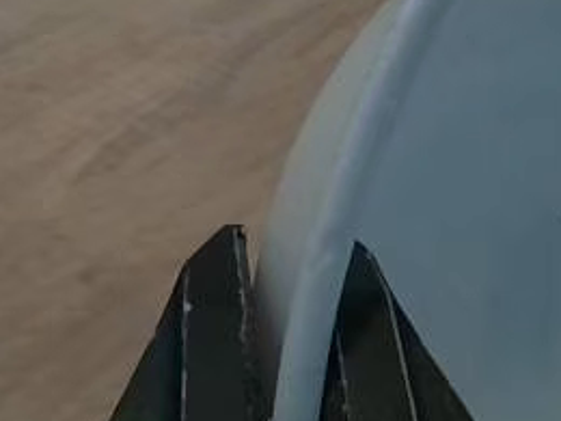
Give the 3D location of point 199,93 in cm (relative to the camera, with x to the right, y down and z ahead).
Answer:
(-3.8, -5.4, 40.4)

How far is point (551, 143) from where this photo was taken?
0.396 feet

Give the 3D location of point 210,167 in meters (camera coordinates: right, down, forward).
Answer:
(-0.029, -0.018, 0.363)

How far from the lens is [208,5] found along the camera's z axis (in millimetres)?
472

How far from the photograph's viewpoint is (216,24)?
1.495 ft

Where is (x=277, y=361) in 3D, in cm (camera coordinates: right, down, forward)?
(0.0, 1.3, 7.7)

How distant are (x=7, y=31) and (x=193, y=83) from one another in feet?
0.337

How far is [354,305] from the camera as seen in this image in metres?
0.081

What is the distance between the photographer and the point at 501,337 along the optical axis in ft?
0.411

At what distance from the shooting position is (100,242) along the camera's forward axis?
32.0 centimetres

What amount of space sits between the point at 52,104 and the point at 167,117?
0.171 ft

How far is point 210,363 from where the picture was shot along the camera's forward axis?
0.077 m

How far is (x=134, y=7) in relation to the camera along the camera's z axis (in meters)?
0.461

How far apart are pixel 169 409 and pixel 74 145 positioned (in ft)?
0.992

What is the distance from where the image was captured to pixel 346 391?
0.244ft

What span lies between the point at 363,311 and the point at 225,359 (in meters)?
0.013
